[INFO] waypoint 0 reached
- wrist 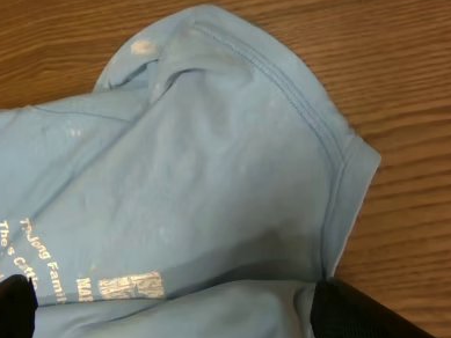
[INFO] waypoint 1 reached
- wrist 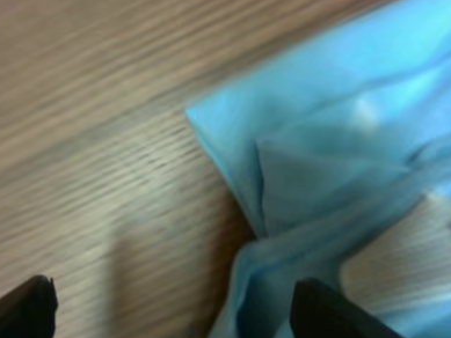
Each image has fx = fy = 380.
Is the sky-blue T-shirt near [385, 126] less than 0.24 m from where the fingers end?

yes

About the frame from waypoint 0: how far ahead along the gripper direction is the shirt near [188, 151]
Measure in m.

0.183 m

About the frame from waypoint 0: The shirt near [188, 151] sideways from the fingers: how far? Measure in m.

right: 0.010 m

